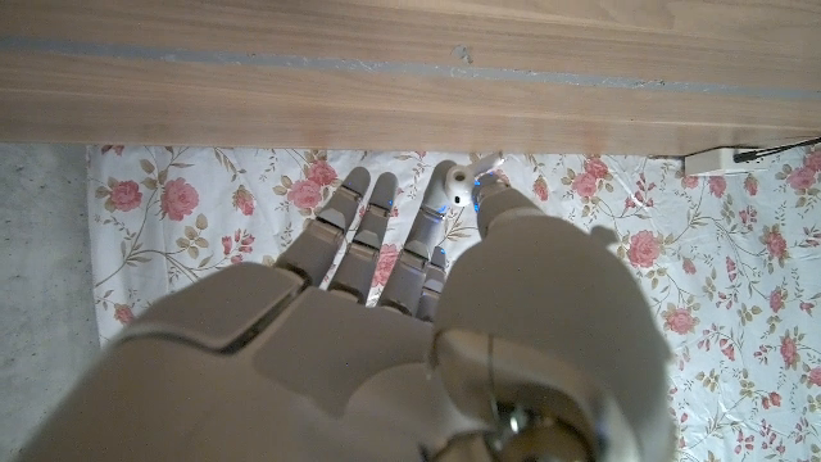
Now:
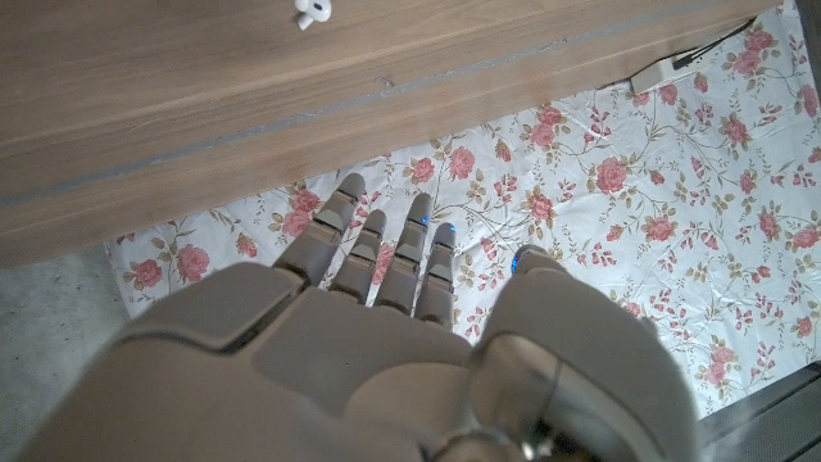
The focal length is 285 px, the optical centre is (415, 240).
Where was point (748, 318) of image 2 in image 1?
[749, 444]
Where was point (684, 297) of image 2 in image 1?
[689, 401]
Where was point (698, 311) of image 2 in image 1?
[700, 420]
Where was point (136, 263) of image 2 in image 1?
[115, 181]
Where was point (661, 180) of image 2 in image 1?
[692, 270]
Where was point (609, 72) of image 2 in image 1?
[668, 143]
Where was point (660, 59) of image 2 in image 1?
[720, 147]
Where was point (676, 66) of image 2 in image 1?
[737, 158]
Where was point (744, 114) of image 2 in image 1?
[787, 230]
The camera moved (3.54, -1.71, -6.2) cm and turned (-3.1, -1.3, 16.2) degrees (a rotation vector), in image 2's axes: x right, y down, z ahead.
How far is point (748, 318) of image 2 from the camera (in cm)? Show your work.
In image 1: (749, 444)
Lens distortion: small, but non-square pixels can throw off triangulation
Depth by eye ≈ 75.0 cm
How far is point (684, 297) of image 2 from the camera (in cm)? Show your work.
In image 1: (689, 401)
Lens distortion: small, but non-square pixels can throw off triangulation
Depth by eye ≈ 72.5 cm
